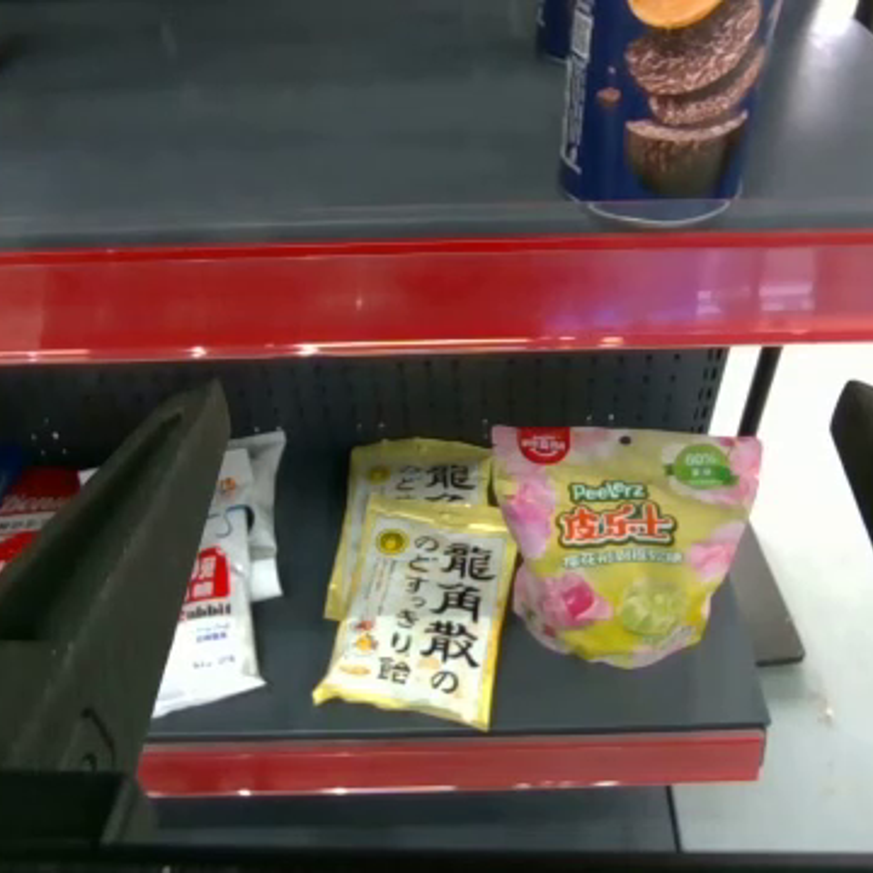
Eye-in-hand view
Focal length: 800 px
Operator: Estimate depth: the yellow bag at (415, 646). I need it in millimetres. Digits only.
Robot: 618
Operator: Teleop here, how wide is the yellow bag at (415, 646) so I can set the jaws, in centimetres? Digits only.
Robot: 12.1
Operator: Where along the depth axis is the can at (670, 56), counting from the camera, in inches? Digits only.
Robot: 9.2
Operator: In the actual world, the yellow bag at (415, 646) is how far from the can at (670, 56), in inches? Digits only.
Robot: 19.0
